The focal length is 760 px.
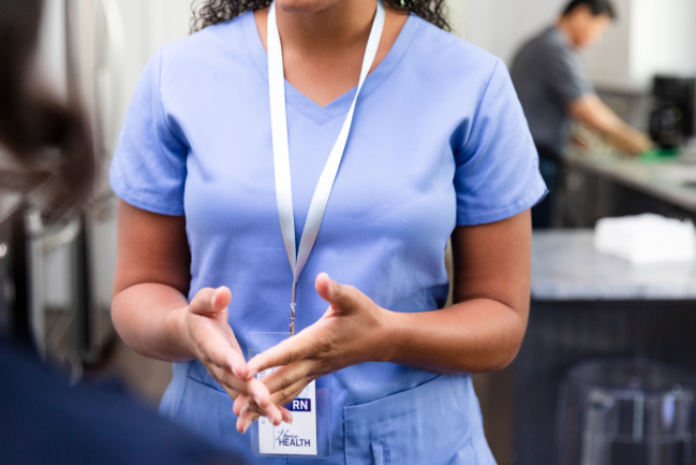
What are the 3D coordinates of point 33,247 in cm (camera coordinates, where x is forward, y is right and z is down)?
(246, -102, 5)

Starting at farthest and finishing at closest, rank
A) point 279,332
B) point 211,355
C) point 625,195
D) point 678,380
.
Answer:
point 625,195
point 678,380
point 279,332
point 211,355

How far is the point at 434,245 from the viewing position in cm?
89

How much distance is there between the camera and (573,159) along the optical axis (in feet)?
13.4

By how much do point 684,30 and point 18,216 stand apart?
4417mm

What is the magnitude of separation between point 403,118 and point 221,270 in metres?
0.28

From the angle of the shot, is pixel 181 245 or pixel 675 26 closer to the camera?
pixel 181 245

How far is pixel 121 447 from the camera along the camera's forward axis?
0.40 m

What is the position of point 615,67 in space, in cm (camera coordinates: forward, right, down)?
(466, 165, -102)

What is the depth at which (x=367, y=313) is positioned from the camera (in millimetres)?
773

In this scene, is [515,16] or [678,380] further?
[515,16]

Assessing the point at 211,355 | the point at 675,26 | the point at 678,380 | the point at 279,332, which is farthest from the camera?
the point at 675,26

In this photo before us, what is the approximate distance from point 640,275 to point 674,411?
0.37m

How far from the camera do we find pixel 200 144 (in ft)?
2.90

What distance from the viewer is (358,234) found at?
859 mm

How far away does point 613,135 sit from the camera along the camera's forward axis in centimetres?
404

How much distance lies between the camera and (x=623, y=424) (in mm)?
2012

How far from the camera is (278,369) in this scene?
0.75m

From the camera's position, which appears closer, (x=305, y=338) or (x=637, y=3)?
(x=305, y=338)

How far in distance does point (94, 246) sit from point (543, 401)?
2.09m

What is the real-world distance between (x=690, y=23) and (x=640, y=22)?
0.85 feet

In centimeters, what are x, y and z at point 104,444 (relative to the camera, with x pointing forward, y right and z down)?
(40, -13, 11)

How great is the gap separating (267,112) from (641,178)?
109 inches
